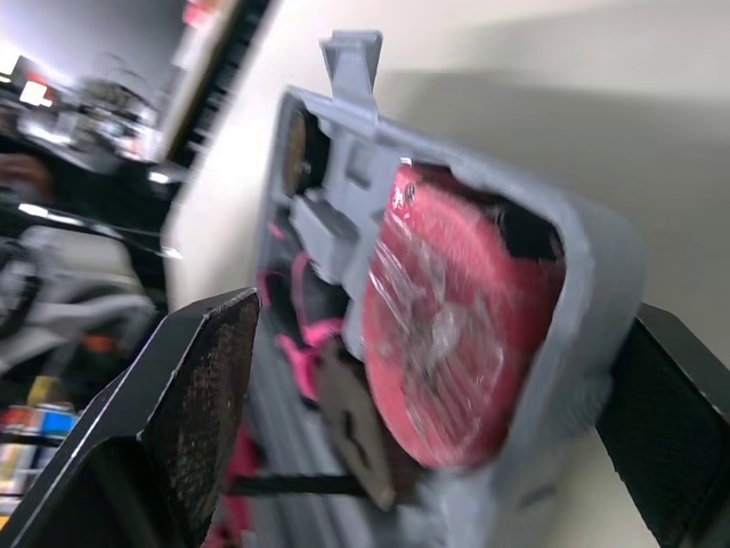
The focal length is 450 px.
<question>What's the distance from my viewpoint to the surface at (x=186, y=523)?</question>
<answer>Around 6.3 cm</answer>
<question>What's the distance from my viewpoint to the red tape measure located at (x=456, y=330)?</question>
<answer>Around 8.5 cm</answer>
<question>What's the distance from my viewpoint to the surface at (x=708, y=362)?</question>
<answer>Around 6.4 cm</answer>
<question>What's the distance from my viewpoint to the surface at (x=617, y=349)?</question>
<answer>Around 7.3 cm</answer>
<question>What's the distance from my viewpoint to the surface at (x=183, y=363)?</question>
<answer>Around 6.3 cm</answer>
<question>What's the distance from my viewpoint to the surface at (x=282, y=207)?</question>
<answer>Around 21.0 cm</answer>
